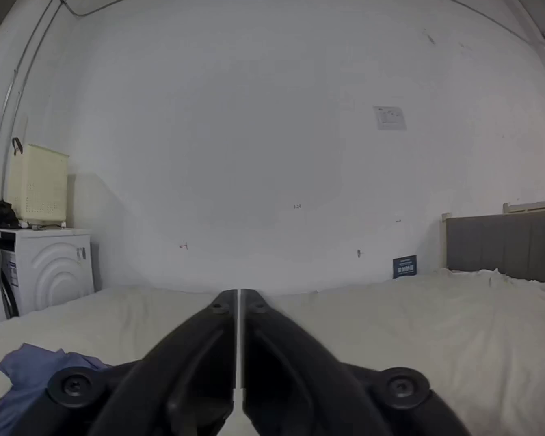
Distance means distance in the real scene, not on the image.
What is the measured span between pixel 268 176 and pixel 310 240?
41.5 centimetres

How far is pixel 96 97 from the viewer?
4.023 feet

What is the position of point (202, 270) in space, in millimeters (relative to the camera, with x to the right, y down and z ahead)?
(-375, 295, 1219)

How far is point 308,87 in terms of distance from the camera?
1.259 meters

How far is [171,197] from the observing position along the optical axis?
122.8 centimetres

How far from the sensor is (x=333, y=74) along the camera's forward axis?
126.5 centimetres

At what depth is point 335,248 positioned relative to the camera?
1239 mm

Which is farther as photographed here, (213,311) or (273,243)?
(273,243)

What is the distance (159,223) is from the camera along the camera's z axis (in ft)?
4.013

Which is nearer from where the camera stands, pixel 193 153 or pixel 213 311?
pixel 213 311

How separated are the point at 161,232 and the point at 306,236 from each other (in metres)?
0.811

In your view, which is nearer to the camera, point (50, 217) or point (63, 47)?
point (50, 217)

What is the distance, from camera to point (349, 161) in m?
1.255

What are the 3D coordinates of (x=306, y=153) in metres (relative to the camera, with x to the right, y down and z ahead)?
(0.192, -0.353, 1.249)

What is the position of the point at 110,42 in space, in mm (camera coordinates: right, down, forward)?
(-1345, -1495, 1235)

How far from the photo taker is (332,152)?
1.253 metres

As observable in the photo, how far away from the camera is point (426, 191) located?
126.2 centimetres

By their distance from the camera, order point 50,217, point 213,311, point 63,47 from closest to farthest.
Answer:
point 213,311, point 50,217, point 63,47

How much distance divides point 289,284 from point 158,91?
145.1 centimetres

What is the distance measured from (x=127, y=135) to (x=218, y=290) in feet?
3.708

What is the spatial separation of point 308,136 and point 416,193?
754 millimetres

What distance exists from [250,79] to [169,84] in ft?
1.806

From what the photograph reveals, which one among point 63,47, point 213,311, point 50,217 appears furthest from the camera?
point 63,47
